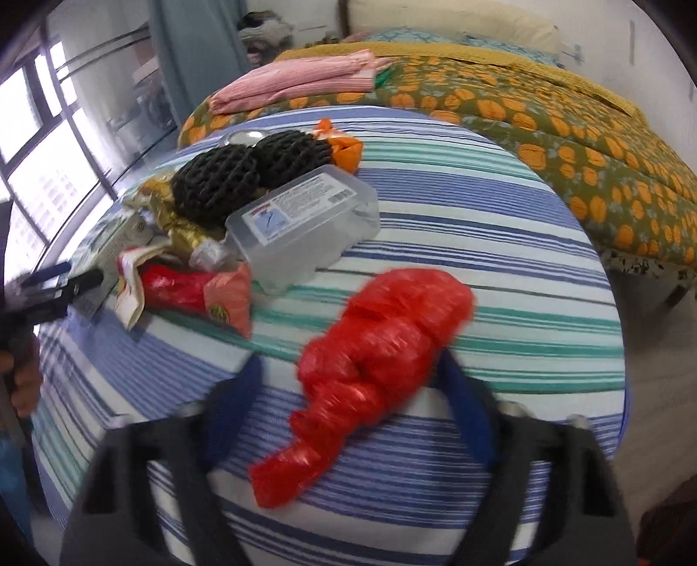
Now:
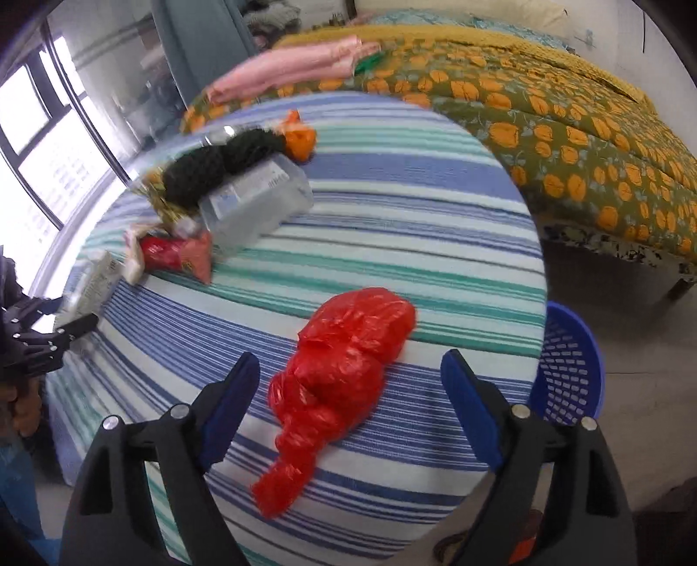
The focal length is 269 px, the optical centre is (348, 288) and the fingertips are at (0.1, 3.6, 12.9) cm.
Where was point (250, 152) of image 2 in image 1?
[291, 159]
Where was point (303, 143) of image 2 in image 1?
[349, 154]
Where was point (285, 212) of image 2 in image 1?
[347, 238]
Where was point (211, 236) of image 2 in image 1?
[250, 268]
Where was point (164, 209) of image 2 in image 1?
[174, 228]
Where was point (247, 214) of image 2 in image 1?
[301, 239]
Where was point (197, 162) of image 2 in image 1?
[223, 166]
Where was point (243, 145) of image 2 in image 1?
[282, 149]
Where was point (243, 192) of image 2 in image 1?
[292, 209]
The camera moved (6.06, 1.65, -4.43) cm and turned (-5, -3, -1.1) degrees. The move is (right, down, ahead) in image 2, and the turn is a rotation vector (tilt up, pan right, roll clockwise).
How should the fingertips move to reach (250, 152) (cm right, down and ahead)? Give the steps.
Match in image 1: (291, 159)
Lens distortion: too large to triangulate
Depth ≈ 21.5 cm
Right of the camera ≈ -9.1 cm
Down from the camera ≈ -12.8 cm
Offset = (right, down, depth) − fingertips = (-9.1, -12.8, 21.5) − (0.1, 3.6, 12.9) = (-9.2, -16.4, 8.6) cm
Would closing now pinch that exact spot? no
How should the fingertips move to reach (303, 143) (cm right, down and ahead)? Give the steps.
Match in image 1: (349, 154)
Lens distortion: too large to triangulate
Depth ≈ 24.7 cm
Right of the camera ≈ -4.6 cm
Down from the camera ≈ -15.2 cm
Offset = (right, down, depth) − fingertips = (-4.6, -15.2, 24.7) − (0.1, 3.6, 12.9) = (-4.7, -18.8, 11.8) cm
Would closing now pinch that exact spot? no
